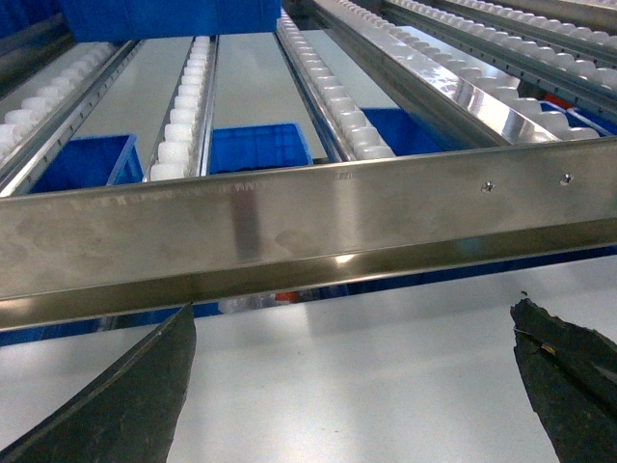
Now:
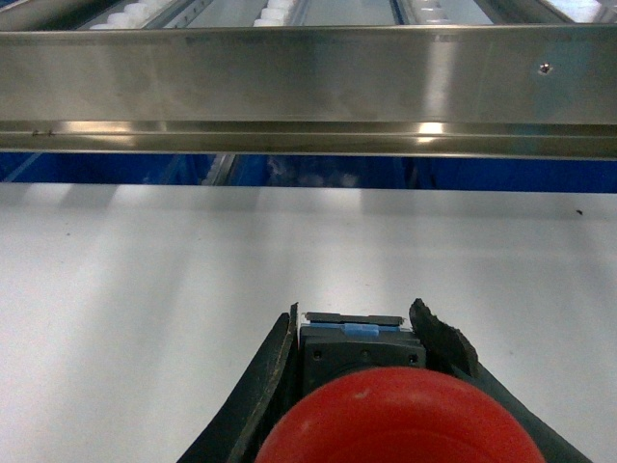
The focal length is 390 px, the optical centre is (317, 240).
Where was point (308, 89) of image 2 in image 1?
[236, 236]
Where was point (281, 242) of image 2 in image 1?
[223, 393]
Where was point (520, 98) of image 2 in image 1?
[466, 215]
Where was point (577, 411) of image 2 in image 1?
out of view
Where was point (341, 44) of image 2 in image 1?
[271, 187]
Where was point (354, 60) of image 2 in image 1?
[287, 201]
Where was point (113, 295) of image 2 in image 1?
out of view
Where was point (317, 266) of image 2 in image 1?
[273, 418]
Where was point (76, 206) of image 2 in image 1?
out of view
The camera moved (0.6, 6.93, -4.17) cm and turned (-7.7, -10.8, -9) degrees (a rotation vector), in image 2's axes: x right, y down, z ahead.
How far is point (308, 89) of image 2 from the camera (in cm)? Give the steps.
Same point in image 1: (236, 236)
Lens distortion: small
Without the rotation = (236, 236) rotated by (7.7, 10.8, 9) degrees = (316, 177)
Shift in y = 177 - 89 = 88 px
Pixels from centre = 177 - 240 = -63 px
Depth = (focal length * move down - pixels from centre * move ahead) / shift = (390 * 6.93 - (-63) * (-4.17)) / 88 = (2702.7 - 262.71) / 88 = 2439.99 / 88 = 27.7 cm
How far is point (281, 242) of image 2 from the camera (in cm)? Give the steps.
Same point in image 1: (223, 393)
Lens distortion: small
Without the rotation = (223, 393) rotated by (7.7, 10.8, 9) degrees = (283, 322)
Shift in y = 322 - 242 = 80 px
Pixels from centre = 322 - 240 = 82 px
Depth = (focal length * move down - pixels from centre * move ahead) / shift = (390 * 6.93 - 82 * (-4.17)) / 80 = (2702.7 - (-341.94)) / 80 = 3044.64 / 80 = 38.1 cm
